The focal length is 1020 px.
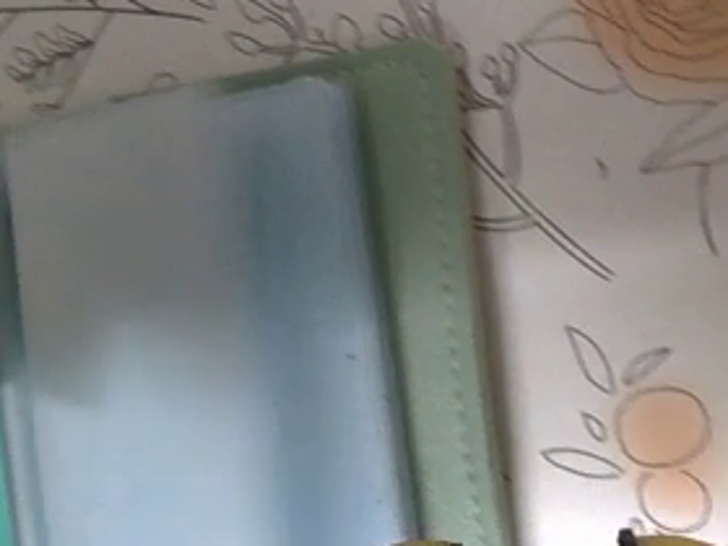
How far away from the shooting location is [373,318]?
154 mm

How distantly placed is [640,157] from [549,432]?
1.61 inches

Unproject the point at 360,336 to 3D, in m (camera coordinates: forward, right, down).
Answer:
(0.155, 0.000, 0.009)

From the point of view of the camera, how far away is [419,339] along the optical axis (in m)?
0.151

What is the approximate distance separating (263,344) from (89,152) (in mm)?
44

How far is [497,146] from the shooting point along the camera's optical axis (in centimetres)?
14.3

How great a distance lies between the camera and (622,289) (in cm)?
13.6

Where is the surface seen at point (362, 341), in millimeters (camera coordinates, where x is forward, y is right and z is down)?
(155, 0, 10)

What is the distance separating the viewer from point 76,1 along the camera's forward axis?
0.578 feet

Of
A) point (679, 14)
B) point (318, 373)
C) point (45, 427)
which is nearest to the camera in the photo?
point (679, 14)

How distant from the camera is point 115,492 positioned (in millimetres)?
172

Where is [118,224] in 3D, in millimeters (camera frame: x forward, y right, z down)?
(171, -39, -8)

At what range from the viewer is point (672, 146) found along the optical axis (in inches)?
5.15

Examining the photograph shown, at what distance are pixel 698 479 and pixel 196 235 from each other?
0.084 metres

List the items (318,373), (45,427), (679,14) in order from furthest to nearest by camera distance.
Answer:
(45,427), (318,373), (679,14)

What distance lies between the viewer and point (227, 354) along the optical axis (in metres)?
0.163

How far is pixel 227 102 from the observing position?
0.162m

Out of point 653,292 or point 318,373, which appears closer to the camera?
point 653,292

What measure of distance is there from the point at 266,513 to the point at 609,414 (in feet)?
0.182

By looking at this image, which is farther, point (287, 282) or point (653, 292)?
point (287, 282)

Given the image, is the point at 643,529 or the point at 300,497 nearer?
the point at 643,529
